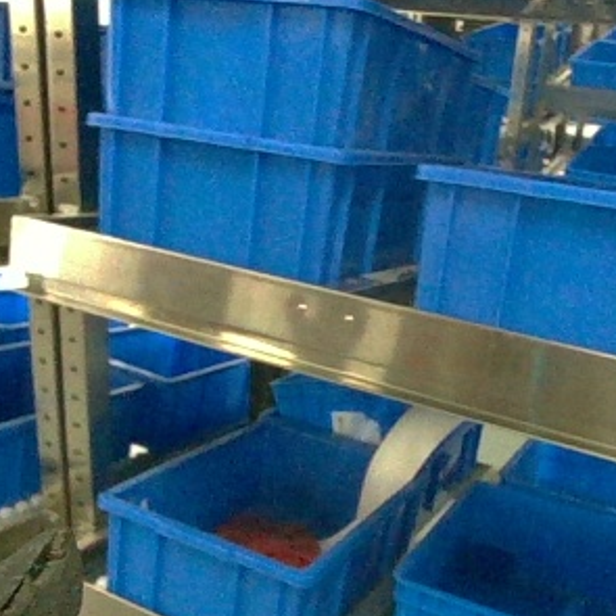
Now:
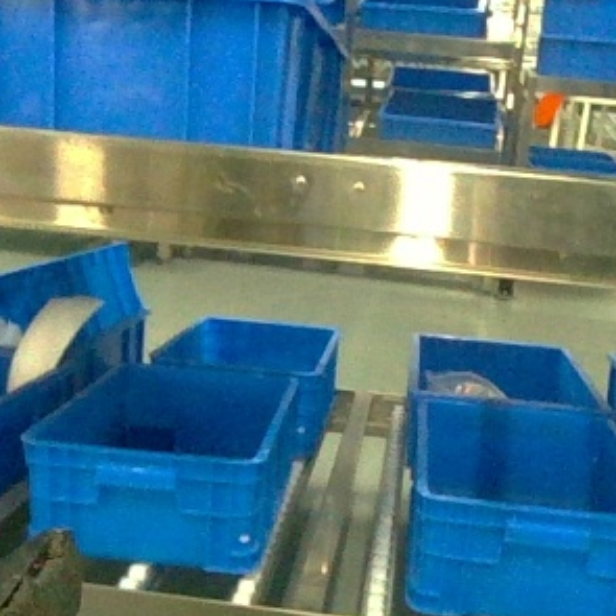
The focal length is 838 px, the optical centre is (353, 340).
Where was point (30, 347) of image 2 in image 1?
[389, 453]
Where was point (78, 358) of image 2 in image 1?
[430, 466]
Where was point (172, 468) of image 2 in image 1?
out of view
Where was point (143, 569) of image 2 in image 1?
out of view
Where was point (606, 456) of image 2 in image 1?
out of view
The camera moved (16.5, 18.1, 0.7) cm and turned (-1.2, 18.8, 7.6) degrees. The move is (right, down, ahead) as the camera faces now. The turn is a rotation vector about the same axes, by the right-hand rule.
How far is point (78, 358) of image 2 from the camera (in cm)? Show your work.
In image 1: (430, 466)
Lens distortion: small
Without the rotation = (430, 466) rotated by (1.2, -18.8, -7.6) degrees = (167, 458)
Parallax in y = 458 - 358 = 100 px
Pixels from centre = 458 - 340 = 118 px
Depth = (focal length * move down - pixels from centre * move ahead) / parallax = (838 * 18.1 - 118 * 0.7) / 100 = (15167.8 - 82.6) / 100 = 15085.2 / 100 = 150.9 cm
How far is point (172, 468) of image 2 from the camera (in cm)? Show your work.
In image 1: out of view, so can't triangulate
Depth ~ 108.1 cm
